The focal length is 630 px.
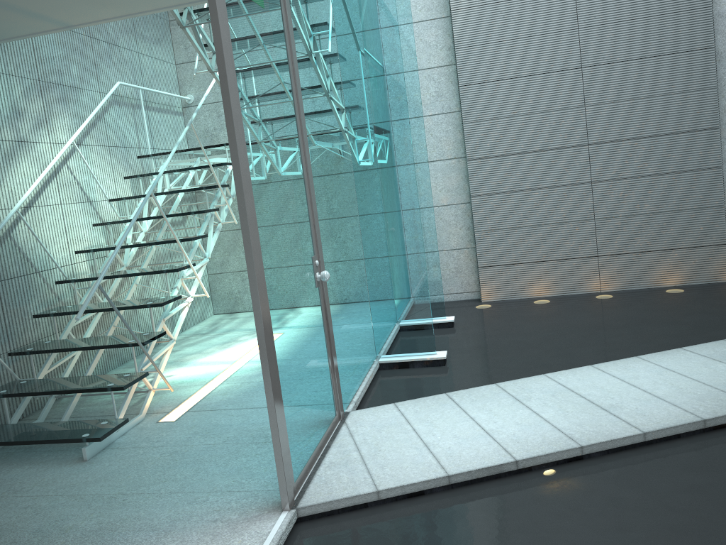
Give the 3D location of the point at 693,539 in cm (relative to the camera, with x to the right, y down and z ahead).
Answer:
(98, 86, 186)

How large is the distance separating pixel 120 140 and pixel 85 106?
0.44m

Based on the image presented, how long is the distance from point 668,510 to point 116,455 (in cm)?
231

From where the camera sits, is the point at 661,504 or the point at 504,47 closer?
the point at 661,504

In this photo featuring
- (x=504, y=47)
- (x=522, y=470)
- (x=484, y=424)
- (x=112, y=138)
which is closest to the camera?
(x=522, y=470)

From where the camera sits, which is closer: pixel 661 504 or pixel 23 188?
pixel 661 504

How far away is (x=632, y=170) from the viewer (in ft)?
16.8

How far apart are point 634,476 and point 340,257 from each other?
1712 millimetres

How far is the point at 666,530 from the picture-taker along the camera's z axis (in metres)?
1.92

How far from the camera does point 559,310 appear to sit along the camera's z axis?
16.0ft

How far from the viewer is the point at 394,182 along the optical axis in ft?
12.5

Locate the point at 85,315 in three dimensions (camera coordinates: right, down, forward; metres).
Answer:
(-1.76, 0.41, 3.99)

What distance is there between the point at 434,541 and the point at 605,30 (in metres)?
4.39

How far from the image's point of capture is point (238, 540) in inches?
81.1

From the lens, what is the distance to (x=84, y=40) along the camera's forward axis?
15.0 feet

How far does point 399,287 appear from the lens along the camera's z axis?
12.7 feet

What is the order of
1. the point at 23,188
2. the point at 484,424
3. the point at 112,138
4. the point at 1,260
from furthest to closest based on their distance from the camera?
1. the point at 112,138
2. the point at 23,188
3. the point at 1,260
4. the point at 484,424

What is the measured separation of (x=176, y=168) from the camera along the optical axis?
577 cm

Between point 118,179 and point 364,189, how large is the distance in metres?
2.15

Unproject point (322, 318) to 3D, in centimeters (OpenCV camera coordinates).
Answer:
(-19, 31, 288)

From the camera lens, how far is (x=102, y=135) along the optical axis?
15.4 ft

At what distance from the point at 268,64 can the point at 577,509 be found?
1.98 metres

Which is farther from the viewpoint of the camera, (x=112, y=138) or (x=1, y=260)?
(x=112, y=138)
